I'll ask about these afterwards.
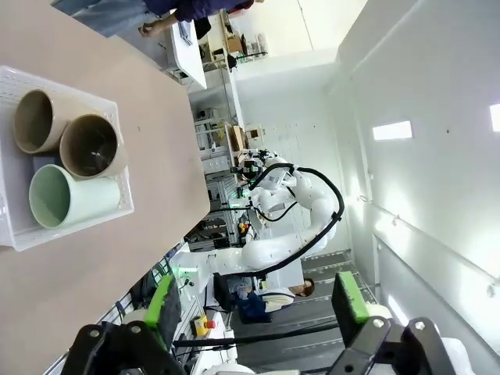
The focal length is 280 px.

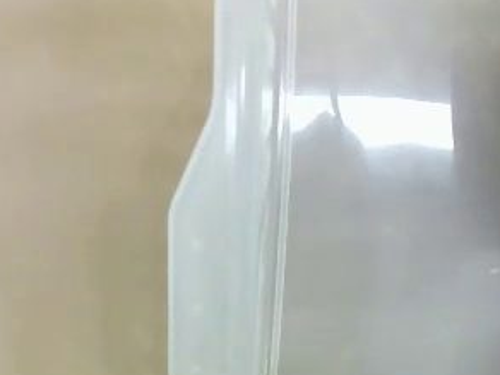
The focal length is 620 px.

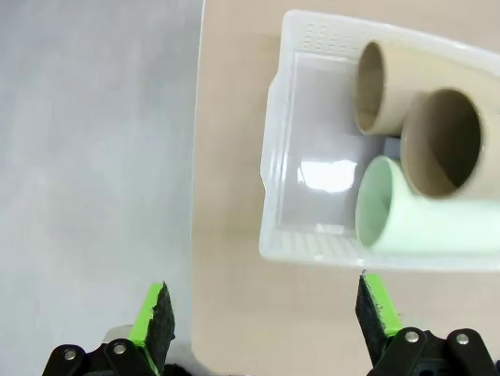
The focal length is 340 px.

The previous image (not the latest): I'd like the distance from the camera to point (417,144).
0.6 ft.
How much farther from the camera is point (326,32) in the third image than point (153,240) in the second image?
0.4 ft.
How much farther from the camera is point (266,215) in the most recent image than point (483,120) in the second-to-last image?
0.5 ft.
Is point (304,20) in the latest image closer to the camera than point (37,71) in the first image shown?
Yes.
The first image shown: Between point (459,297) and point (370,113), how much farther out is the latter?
5.0 ft.
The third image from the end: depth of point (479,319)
5.5 ft.
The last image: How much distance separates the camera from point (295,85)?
1.1 ft.
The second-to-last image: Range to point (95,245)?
0.5 ft.
